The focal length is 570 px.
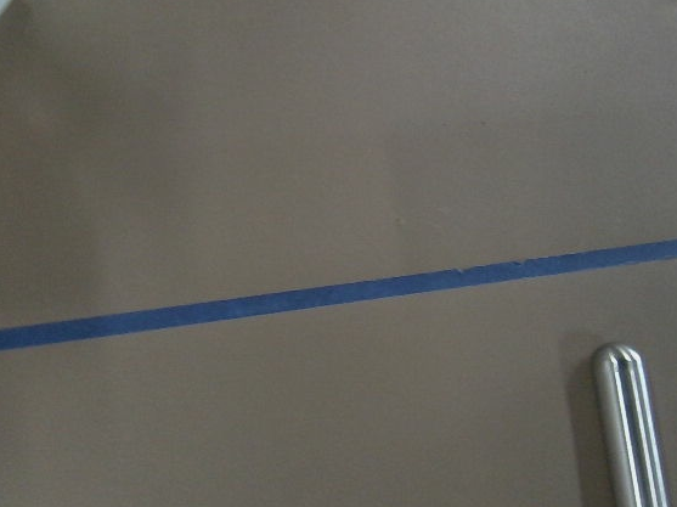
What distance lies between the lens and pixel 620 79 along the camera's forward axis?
31.6 cm

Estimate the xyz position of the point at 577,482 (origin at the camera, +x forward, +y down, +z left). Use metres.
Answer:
(0.286, 0.116, -0.122)

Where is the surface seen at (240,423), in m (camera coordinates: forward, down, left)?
(0.271, 0.081, 0.047)

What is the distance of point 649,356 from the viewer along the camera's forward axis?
11.75 inches

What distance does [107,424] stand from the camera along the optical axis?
0.868 feet

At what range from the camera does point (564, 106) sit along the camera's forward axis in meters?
0.310

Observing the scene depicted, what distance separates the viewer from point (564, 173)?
1.002 feet

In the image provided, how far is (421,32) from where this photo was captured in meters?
0.306

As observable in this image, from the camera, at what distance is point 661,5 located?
0.325 metres

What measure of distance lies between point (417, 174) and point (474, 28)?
9.0 cm

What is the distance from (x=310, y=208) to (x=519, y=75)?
138 millimetres

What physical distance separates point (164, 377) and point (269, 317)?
0.056 metres

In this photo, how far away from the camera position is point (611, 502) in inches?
11.30

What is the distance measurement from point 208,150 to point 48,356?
124 millimetres

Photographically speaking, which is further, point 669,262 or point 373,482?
point 669,262

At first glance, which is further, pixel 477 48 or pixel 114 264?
pixel 477 48

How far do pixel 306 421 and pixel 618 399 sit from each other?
0.160 meters

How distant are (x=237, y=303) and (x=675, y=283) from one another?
23.4 cm

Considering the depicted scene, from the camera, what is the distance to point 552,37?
315 millimetres

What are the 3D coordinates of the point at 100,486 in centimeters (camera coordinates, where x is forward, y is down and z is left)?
(26.1, 10.7, 10.9)
